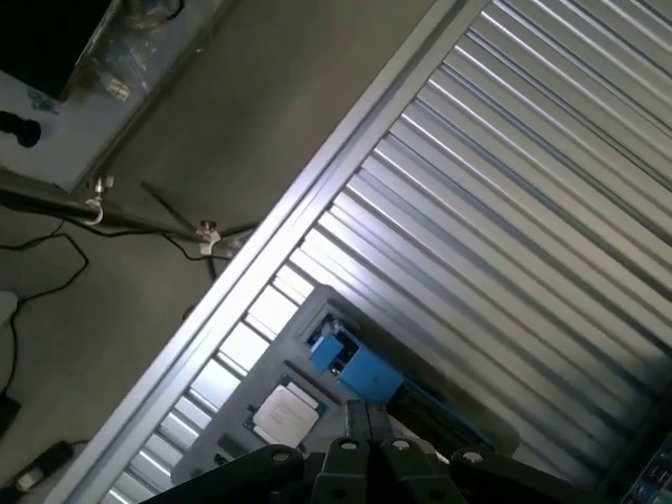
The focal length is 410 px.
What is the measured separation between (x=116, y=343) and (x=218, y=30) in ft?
3.11

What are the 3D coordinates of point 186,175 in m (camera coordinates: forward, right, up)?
(1.168, -0.423, 0.229)

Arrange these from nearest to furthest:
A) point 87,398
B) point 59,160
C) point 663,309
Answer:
point 663,309 < point 59,160 < point 87,398

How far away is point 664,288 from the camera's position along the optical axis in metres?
0.35

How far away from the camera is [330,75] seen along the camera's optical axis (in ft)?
3.92

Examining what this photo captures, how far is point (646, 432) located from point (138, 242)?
118.2cm

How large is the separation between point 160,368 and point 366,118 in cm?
27.9

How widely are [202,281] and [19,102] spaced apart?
2.033 ft

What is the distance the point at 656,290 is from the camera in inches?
13.98

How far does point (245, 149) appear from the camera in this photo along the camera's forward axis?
3.852ft

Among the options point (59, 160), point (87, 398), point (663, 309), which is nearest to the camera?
point (663, 309)

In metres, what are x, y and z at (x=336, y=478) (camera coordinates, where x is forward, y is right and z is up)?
(0.089, 0.000, -0.048)

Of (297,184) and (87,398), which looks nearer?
(297,184)

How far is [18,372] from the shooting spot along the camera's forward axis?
1.14 m

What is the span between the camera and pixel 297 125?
3.877ft

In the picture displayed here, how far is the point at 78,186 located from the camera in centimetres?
106.0

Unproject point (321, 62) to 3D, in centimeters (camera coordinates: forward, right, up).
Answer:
(119.8, -4.0, 56.6)

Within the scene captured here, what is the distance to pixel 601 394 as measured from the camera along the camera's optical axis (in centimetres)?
35.1

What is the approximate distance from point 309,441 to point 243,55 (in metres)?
1.16

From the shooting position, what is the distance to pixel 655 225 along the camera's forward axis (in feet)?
1.18

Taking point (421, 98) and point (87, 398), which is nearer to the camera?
point (421, 98)

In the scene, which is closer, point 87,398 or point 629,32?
point 629,32

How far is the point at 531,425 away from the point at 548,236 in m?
0.16
